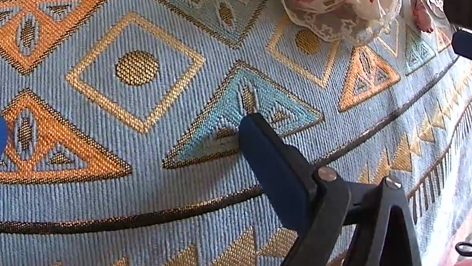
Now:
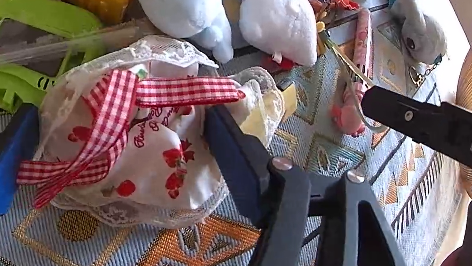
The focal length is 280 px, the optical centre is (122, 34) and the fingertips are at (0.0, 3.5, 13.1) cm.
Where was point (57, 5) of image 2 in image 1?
out of view
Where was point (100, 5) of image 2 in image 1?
out of view
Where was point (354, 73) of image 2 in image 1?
out of view
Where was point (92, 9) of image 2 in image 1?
out of view
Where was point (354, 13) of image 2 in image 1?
out of view
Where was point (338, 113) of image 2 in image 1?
[416, 14]
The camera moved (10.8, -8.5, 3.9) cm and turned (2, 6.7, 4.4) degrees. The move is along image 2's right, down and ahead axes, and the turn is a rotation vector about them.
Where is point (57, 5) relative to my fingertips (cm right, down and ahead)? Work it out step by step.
Same point in image 1: out of view, so can't triangulate
Depth by eye ~ 14.3 cm
Right of the camera = (x - centre x) * depth / focal length = (57 - 122) * 14.3 / 280 = -3.3 cm
Down from the camera = (y - centre y) * depth / focal length = (5 - 34) * 14.3 / 280 = -1.5 cm
Offset = (right, down, depth) - fingertips = (-3.3, -1.5, 14.3) - (0.0, 3.5, 13.1) = (-3.3, -5.0, 1.2) cm
If I closed now, would that point be between the fingertips? no
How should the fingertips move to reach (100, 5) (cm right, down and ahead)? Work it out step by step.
Same point in image 1: out of view, so can't triangulate
Depth by eye ~ 14.6 cm
Right of the camera = (x - centre x) * depth / focal length = (100 - 122) * 14.6 / 280 = -1.1 cm
Down from the camera = (y - centre y) * depth / focal length = (5 - 34) * 14.6 / 280 = -1.5 cm
Offset = (right, down, depth) - fingertips = (-1.1, -1.5, 14.6) - (0.0, 3.5, 13.1) = (-1.1, -5.0, 1.5) cm
If I closed now, would that point be between the fingertips? no
